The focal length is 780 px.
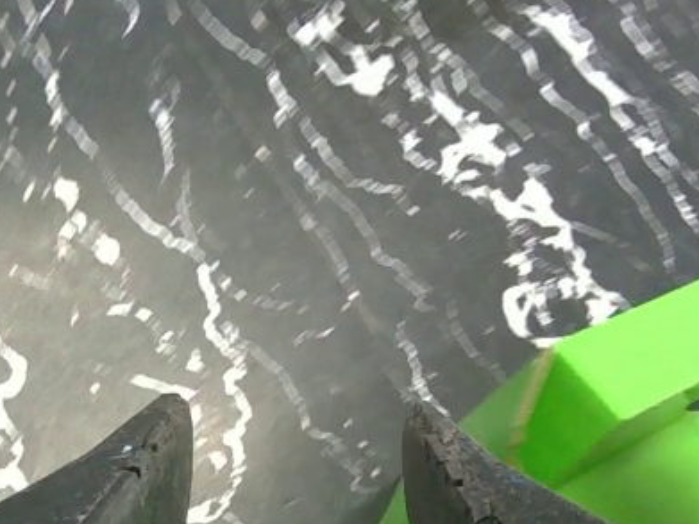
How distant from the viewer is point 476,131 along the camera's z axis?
32.5cm

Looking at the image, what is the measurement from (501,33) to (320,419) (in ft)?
0.719

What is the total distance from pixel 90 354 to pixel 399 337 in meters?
0.100

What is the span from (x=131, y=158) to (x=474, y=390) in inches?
5.32

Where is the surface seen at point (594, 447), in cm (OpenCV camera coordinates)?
(5.4, 4.1, 17.2)

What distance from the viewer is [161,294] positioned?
0.741ft

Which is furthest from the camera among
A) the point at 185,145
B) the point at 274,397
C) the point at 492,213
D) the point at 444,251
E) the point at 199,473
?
the point at 492,213

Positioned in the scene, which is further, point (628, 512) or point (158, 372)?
point (628, 512)

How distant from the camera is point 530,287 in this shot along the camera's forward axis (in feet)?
0.966

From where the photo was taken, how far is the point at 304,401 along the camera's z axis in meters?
0.229

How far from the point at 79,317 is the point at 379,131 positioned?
0.458ft

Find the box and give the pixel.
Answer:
(653, 424)

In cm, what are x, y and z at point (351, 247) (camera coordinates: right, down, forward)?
(0.0, -0.4, 26.6)

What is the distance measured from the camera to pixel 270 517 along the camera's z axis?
0.678ft

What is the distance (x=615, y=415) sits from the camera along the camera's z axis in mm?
165

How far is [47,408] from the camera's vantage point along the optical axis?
0.195 metres

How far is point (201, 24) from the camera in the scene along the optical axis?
0.287 m

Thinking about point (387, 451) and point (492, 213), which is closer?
point (387, 451)
